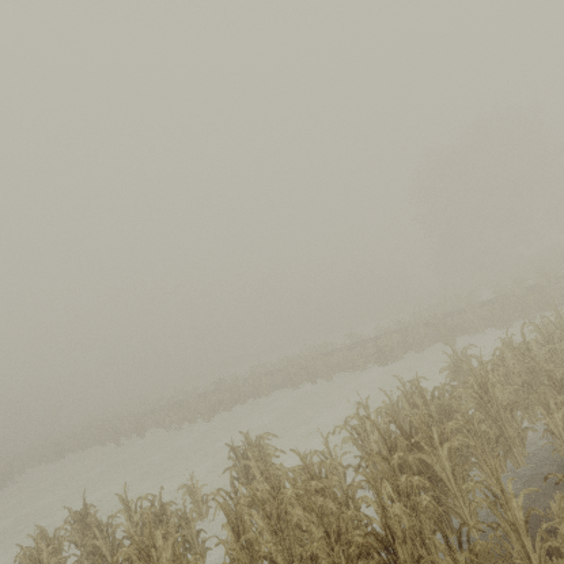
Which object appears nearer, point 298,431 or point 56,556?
point 56,556

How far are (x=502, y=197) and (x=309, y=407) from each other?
102 feet

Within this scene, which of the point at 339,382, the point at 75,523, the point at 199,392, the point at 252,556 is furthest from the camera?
the point at 199,392

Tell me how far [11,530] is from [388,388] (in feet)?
57.4

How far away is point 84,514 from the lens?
1012 cm

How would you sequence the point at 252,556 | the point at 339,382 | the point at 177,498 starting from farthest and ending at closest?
the point at 339,382 → the point at 177,498 → the point at 252,556

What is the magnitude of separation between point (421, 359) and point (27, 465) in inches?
1364

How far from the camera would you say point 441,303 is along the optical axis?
31.3m

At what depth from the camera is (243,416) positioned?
83.4ft

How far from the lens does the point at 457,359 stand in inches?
498

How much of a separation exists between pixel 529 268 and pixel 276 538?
33208 mm

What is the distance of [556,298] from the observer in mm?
21995

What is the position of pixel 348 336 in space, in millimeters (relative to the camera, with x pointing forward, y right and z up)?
(32643, 4641, -4047)

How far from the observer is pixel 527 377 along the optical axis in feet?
32.7

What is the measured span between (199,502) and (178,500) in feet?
11.5

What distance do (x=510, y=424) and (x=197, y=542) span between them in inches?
259

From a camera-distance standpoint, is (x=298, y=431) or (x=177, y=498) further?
(x=298, y=431)

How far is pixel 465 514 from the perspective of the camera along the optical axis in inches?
273

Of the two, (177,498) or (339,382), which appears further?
(339,382)
